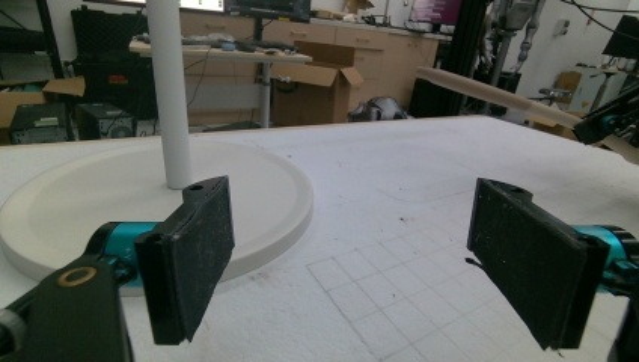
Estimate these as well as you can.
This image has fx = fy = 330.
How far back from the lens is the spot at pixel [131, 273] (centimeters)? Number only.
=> 7.3
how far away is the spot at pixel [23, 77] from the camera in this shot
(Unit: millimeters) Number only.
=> 2287
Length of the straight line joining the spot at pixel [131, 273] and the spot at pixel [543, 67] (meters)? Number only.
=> 5.617
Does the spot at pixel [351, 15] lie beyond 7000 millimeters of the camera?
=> No.
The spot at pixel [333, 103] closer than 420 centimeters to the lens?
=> Yes.
